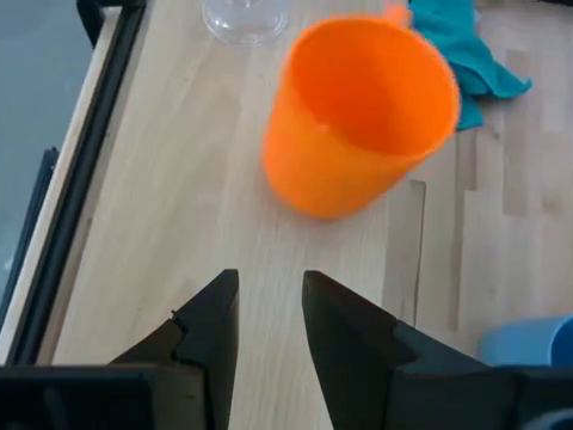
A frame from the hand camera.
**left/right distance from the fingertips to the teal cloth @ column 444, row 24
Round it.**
Should be 22 cm right.

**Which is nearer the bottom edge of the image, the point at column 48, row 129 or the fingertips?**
The fingertips are nearer the bottom of the image than the point at column 48, row 129.

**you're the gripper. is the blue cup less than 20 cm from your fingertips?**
No

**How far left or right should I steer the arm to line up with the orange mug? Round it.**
Close to 7 cm right.

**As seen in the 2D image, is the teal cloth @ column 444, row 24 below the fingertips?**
No.

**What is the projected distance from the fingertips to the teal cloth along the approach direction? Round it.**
38 cm.

